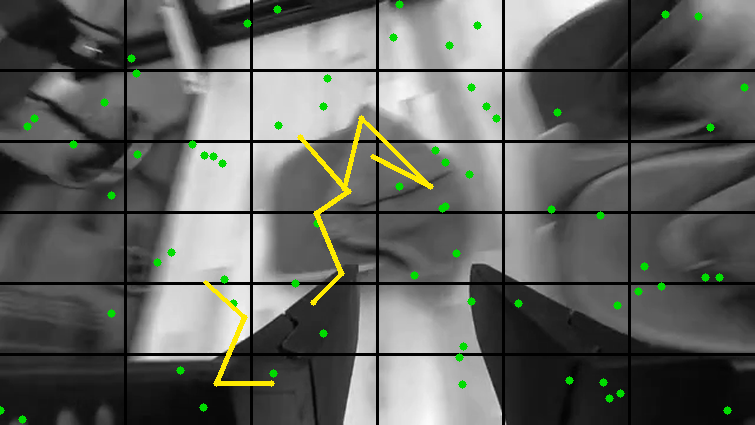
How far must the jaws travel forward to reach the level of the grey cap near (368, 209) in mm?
301 mm
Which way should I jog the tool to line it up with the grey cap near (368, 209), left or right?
Left
